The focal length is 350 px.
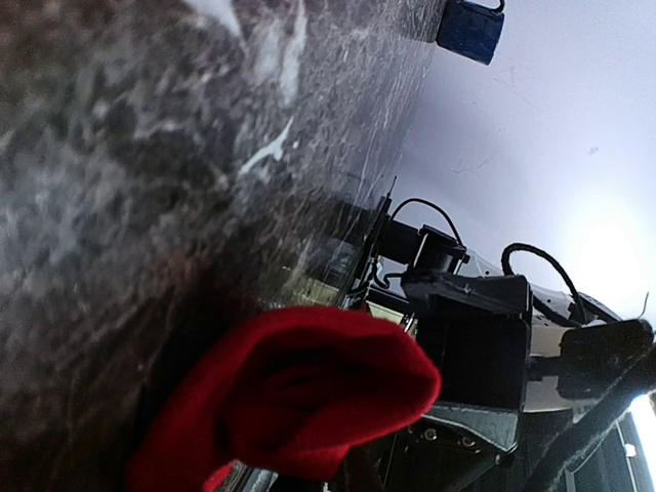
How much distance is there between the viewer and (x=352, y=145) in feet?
0.412

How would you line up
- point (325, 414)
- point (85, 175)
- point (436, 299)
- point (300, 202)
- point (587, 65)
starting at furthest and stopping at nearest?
point (587, 65) > point (436, 299) > point (300, 202) > point (325, 414) > point (85, 175)

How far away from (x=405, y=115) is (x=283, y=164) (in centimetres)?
31.7

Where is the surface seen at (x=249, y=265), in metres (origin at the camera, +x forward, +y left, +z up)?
(0.070, 0.014, -0.004)

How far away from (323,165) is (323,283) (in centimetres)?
10.8

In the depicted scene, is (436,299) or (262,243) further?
(436,299)

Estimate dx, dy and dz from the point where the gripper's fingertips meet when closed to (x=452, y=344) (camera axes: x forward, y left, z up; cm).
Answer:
(8.2, -6.8, 0.0)

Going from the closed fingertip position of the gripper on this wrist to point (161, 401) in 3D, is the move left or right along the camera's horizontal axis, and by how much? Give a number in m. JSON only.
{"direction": "left", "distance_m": 0.028}

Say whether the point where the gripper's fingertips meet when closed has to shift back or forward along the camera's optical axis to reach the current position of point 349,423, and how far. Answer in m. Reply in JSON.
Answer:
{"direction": "back", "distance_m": 0.035}

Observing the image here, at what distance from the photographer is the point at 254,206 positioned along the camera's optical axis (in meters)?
0.061

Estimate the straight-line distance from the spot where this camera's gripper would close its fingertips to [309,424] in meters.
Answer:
0.040

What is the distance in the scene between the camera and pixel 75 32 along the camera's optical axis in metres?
0.017

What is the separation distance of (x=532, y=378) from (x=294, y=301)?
134 millimetres

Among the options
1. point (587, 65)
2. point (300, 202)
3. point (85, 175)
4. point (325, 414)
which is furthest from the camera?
point (587, 65)

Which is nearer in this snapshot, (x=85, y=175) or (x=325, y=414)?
(x=85, y=175)

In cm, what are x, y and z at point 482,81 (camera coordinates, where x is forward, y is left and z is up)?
(59.7, -32.4, 33.0)

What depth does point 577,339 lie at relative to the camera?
133mm

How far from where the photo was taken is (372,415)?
5.6cm

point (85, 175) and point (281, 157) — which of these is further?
point (281, 157)

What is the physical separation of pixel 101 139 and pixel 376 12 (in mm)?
92

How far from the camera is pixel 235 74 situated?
3.8cm

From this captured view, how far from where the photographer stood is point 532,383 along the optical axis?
0.153 metres

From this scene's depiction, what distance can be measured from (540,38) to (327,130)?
723 millimetres

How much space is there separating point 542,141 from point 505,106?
0.108 metres

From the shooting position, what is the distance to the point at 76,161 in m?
0.022

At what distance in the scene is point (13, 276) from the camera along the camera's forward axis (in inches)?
0.75

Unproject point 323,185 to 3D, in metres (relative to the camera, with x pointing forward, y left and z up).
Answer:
(0.105, -0.001, 0.019)
